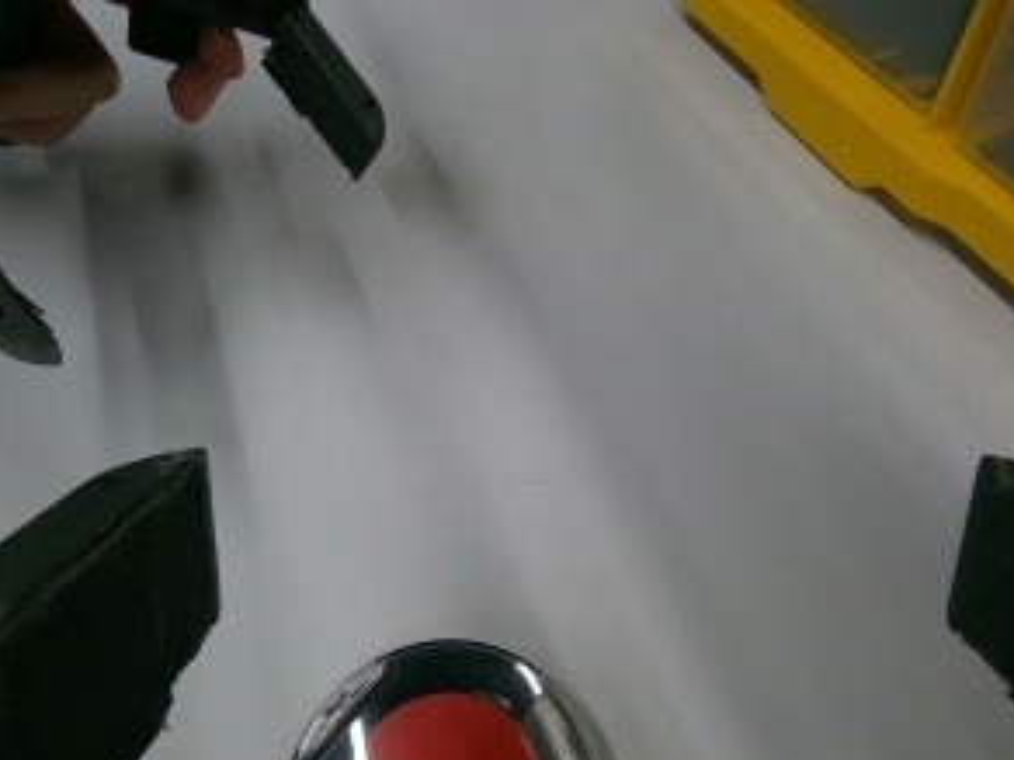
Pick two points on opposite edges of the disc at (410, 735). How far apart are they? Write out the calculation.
Actual size ≈ 5.8 cm
Endpoints: (303, 735), (592, 735)
Size in pixels = 592 - 303 = 289 px
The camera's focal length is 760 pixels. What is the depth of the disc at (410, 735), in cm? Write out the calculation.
Depth = focal length × actual size / size in pixels = 760 × 5.8 / 289 = 15.3 cm
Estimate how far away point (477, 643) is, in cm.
16.1
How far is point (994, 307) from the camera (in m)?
0.21
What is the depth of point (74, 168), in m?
0.28
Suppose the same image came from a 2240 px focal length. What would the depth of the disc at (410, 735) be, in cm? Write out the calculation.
Depth = focal length × actual size / size in pixels = 2240 × 5.8 / 289 = 45.0 cm
